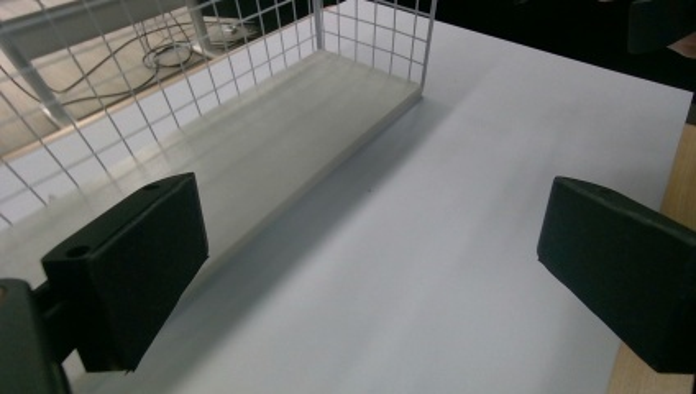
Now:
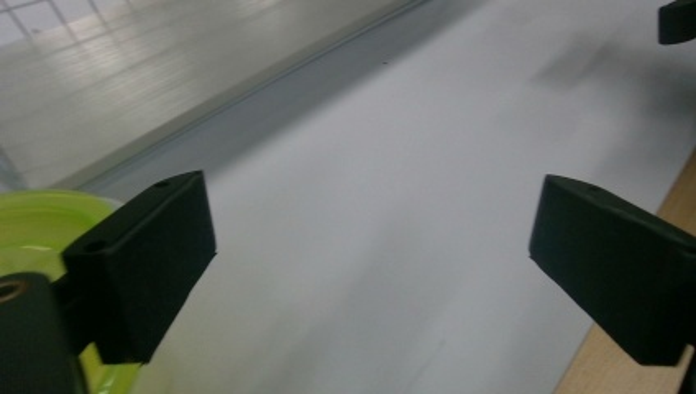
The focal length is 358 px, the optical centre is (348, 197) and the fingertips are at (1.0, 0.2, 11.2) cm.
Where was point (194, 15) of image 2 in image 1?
[216, 148]
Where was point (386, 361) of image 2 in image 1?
out of view
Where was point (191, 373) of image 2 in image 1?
out of view
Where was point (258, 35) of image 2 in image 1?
[274, 164]
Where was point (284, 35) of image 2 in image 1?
[294, 165]
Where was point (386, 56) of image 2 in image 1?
[369, 184]
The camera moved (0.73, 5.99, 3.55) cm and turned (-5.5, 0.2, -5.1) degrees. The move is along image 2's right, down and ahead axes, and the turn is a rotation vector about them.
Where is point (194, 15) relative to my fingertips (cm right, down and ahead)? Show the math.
Same point in image 1: (216, 148)
Lens distortion: small
Corrected for the turn = (216, 148) rotated by (5.5, -0.2, 5.1) degrees = (219, 100)
Shift in y = 100 − 15 = 85 px
Pixels from centre = 100 − 197 = -97 px
Depth = (focal length × move down − pixels from centre × move ahead) ÷ shift = (358 × 5.99 − (-97) × 3.55) ÷ 85 = (2144.42 − (-344.35)) ÷ 85 = 2488.77 ÷ 85 = 29.3 cm
Right of the camera ≈ -12.7 cm
Down from the camera ≈ -15.1 cm
Offset = (right, down, depth) − fingertips = (-12.7, -15.1, 29.3) − (1.0, 0.2, 11.2) = (-13.7, -15.3, 18.1) cm
Between the fingers? no
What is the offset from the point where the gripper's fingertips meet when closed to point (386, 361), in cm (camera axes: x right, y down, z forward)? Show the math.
Same point in image 1: out of view, so can't triangulate
Estimated depth ≈ 15.2 cm
Right of the camera = (x − centre x) × depth ÷ focal length = (386 − 348) × 15.2 ÷ 358 = 1.6 cm
Down from the camera = (y − centre y) × depth ÷ focal length = (361 − 197) × 15.2 ÷ 358 = 7.0 cm
Offset = (right, down, depth) − fingertips = (1.6, 7.0, 15.2) − (1.0, 0.2, 11.2) = (0.6, 6.8, 4.0) cm
Between the fingers? no
